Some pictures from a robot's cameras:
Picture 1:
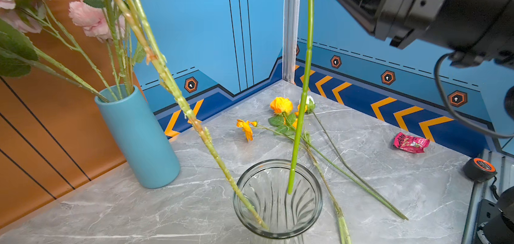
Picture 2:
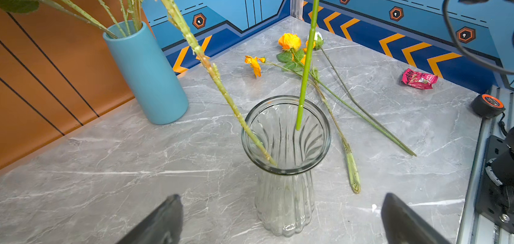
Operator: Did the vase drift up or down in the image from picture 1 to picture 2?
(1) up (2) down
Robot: 1
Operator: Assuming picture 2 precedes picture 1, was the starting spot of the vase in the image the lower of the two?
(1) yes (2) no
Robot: 2
